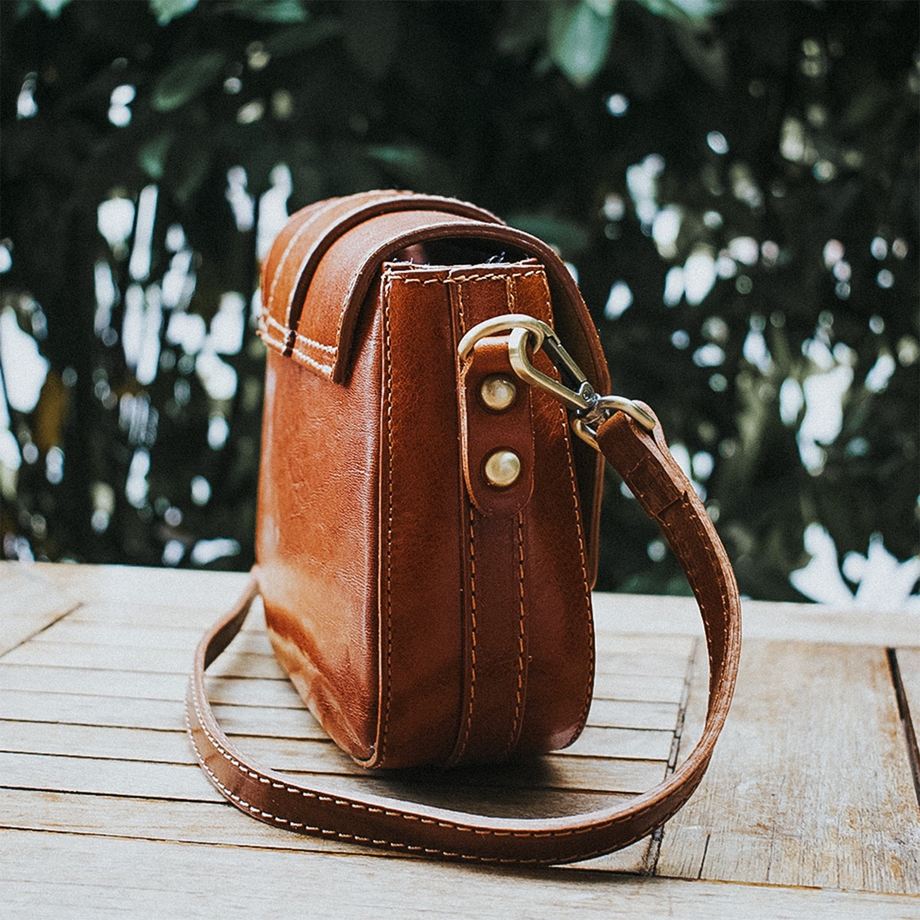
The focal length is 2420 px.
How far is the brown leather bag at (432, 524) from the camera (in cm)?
78.8
